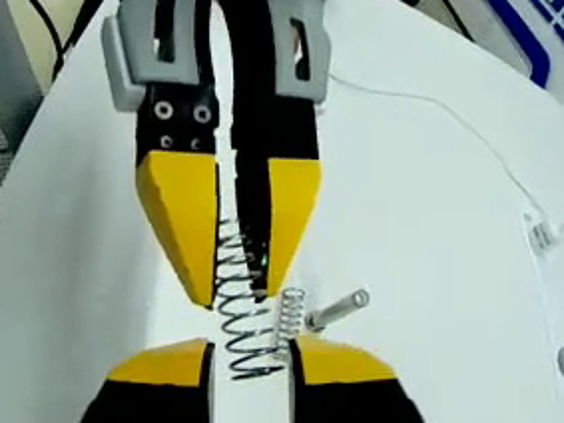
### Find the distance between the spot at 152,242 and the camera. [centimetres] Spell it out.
twenty-seven centimetres

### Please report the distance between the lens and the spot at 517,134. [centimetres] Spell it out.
sixty-six centimetres

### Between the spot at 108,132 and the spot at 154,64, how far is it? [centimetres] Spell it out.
twenty-one centimetres

